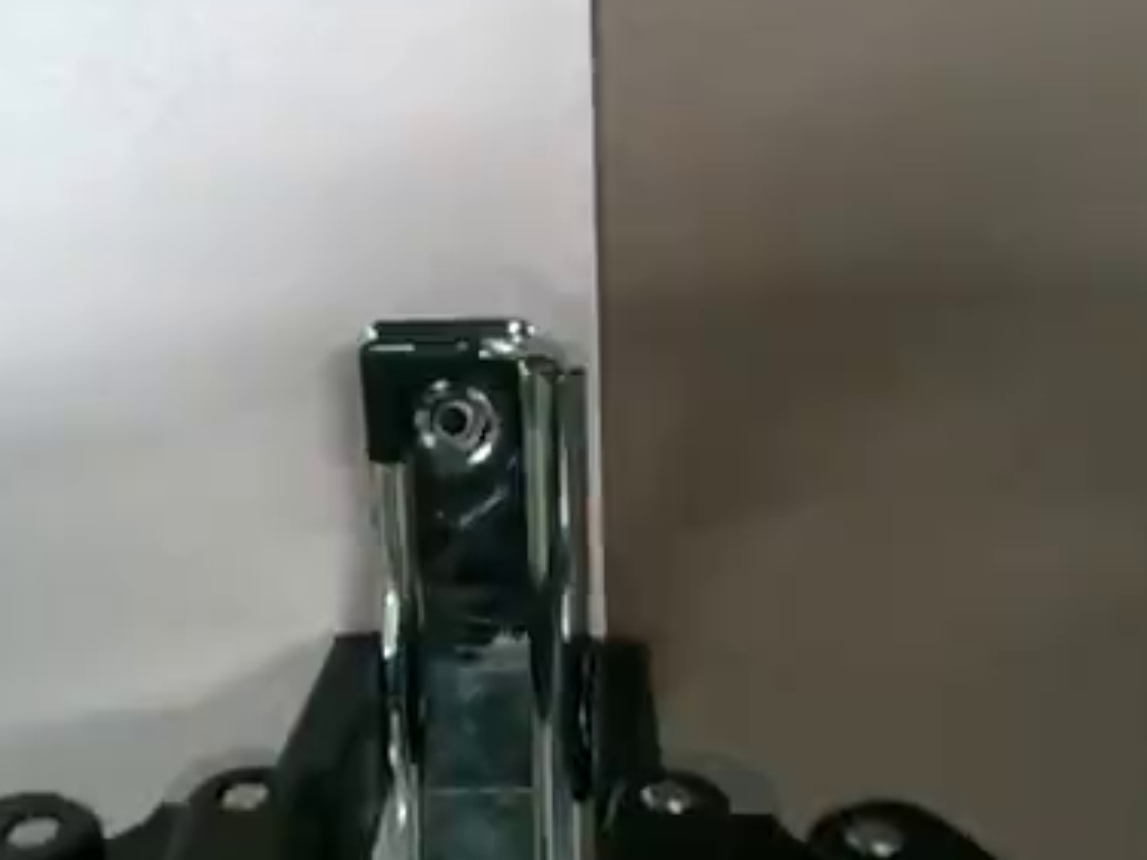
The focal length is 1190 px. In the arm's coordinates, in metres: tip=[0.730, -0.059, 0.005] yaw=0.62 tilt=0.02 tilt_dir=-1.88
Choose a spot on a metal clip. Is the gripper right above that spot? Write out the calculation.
Metal clip: at (468, 608)
Spot straight below the gripper: (494, 702)
Error right in the image ~ -0.002 m
Error up in the image ~ 0.018 m
Image right, in the arm's axes = (cos(yaw), sin(yaw)) = (cos(0.62), sin(0.62)) = (0.814, 0.581)
Image up, in the arm's axes = (-sin(yaw), cos(yaw)) = (-0.581, 0.814)
Move = error right * image right + error up * image up = -0.002 * (0.814, 0.581) + 0.018 * (-0.581, 0.814) = (-0.012, 0.013) m
Target = tip + move = (0.730, -0.059) + (-0.012, 0.013) = (0.718, -0.046) m
Length of the move = sqrt((-0.012)**2 + 0.013**2) = 0.018 m
Lined up (within 0.02 m)? 0.018 < 0.02, so yes
